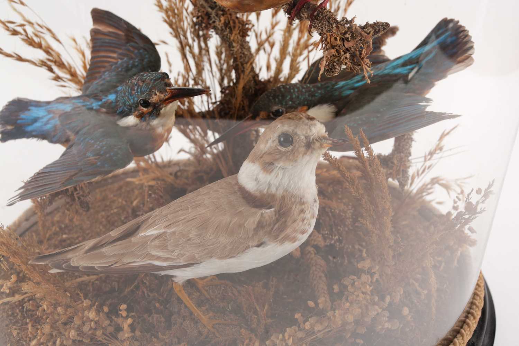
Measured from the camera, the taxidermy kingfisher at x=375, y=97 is 14.2 inches away.
